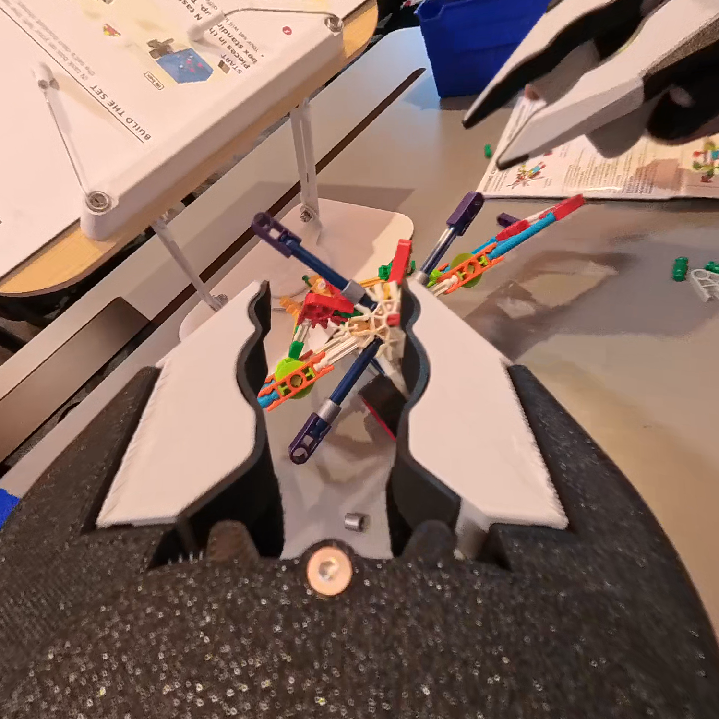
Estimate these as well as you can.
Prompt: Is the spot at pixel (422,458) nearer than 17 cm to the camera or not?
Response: yes

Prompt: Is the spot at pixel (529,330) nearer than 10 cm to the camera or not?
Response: no

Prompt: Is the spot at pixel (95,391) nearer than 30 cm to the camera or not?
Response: no

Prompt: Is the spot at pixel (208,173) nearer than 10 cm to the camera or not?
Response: no

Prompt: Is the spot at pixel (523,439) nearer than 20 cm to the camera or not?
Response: yes

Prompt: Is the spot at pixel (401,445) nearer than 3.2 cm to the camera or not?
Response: no

